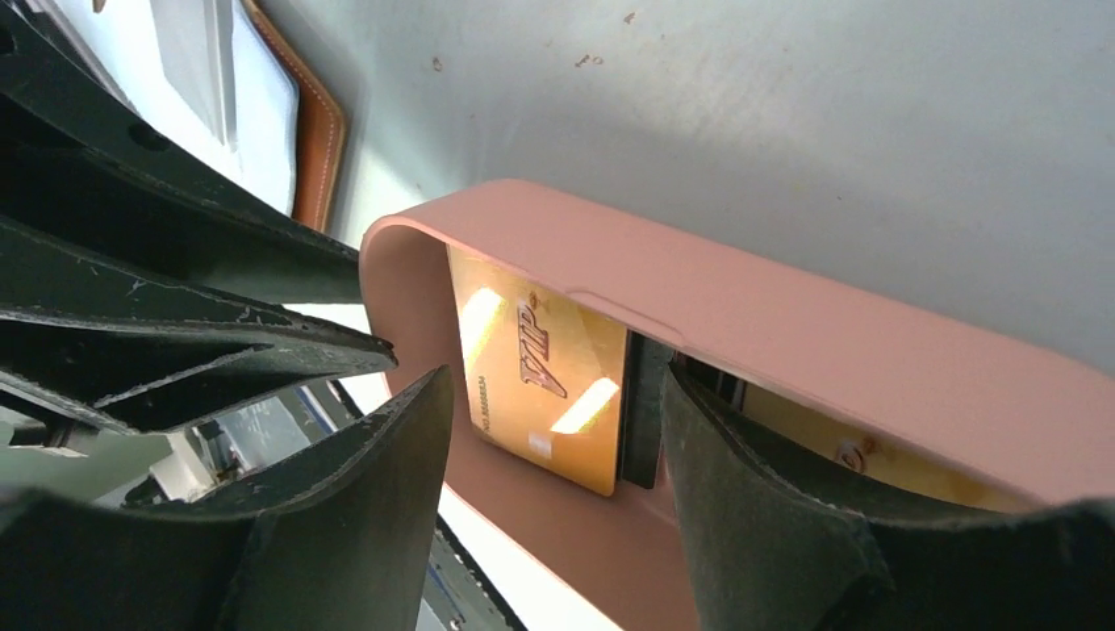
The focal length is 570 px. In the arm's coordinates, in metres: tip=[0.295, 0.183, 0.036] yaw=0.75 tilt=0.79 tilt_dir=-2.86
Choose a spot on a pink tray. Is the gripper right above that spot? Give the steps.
Pink tray: at (969, 395)
Where the gripper would land: (569, 370)
Error right in the image: about 0.081 m
Error up in the image: about 0.039 m (measured parallel to the ground, though from here the point appears below the landing spot)
Image right, in the arm's axes = (cos(yaw), sin(yaw)) = (cos(0.75), sin(0.75)) = (0.732, 0.682)
Image up, in the arm's axes = (-sin(yaw), cos(yaw)) = (-0.682, 0.732)
Move = error right * image right + error up * image up = 0.081 * (0.732, 0.682) + 0.039 * (-0.682, 0.732) = (0.033, 0.084) m
Target = tip + move = (0.295, 0.183) + (0.033, 0.084) = (0.328, 0.267) m
Length of the move = sqrt(0.033^2 + 0.084^2) = 0.090 m
Lined up (within 0.02 m)? 0.090 >= 0.02, so no
